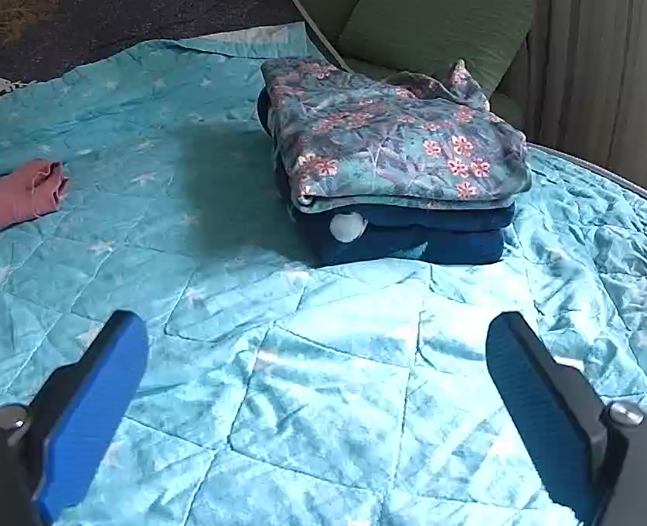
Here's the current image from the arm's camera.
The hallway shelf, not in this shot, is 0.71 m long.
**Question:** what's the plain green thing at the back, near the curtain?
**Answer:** a green pillow or cushion

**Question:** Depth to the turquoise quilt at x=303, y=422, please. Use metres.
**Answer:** 0.271

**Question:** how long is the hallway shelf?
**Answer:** The hallway shelf is 0.71 m long.

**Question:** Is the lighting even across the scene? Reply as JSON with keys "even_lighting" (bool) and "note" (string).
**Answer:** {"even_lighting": false, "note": "bright patches in the foreground, darker toward the back"}

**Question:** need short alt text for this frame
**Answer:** Gripper facing folded laundry on a bed

